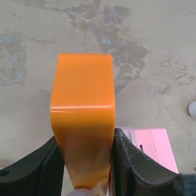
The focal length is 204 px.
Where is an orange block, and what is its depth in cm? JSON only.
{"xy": [83, 91], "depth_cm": 9.8}
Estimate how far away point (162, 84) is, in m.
0.399
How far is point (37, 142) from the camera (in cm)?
29.7
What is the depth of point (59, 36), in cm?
33.2
